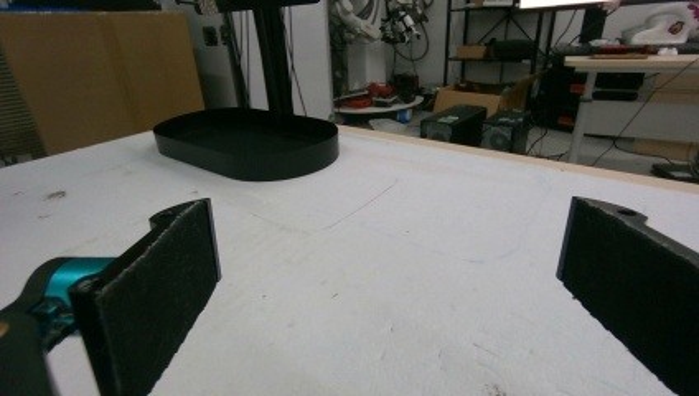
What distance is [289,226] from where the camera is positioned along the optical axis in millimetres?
299

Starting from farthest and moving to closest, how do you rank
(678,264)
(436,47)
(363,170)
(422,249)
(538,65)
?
(436,47), (538,65), (363,170), (422,249), (678,264)

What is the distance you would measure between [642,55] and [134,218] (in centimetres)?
141.0

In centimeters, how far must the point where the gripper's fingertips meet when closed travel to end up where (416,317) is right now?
11.3

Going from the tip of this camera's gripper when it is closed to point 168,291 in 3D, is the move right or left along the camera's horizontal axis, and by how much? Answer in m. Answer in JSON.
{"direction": "left", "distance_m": 0.043}

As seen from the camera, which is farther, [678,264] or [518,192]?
[518,192]

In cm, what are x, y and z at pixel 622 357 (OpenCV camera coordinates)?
(13.2, 7.7, 17.1)

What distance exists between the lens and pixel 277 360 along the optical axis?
18.2cm

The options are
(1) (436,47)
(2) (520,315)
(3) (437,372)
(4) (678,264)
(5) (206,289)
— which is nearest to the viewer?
(4) (678,264)

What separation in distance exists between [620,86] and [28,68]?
249.7 centimetres

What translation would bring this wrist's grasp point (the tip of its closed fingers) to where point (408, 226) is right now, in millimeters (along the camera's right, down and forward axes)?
(38, 17, 175)

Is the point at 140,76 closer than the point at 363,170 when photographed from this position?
No

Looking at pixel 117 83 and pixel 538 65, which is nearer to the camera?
pixel 117 83

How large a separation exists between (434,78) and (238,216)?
3534 millimetres

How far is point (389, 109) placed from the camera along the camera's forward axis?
3060mm

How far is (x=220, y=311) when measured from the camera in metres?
0.216

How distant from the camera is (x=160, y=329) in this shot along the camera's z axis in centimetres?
6.5

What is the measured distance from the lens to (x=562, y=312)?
19.8 cm

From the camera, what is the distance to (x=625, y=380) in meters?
0.161

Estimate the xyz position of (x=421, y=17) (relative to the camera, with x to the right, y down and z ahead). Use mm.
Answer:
(629, -1569, 3108)

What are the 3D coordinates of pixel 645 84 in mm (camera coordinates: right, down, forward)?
(1235, -469, 1482)

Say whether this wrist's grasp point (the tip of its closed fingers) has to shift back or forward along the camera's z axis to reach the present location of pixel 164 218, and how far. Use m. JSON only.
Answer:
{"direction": "back", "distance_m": 0.037}

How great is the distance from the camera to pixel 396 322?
0.200 metres

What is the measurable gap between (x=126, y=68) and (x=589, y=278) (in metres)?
2.052

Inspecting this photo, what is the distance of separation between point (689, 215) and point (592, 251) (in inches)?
11.28

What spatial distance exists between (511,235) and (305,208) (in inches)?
6.80

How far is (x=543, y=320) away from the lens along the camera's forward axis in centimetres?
19.5
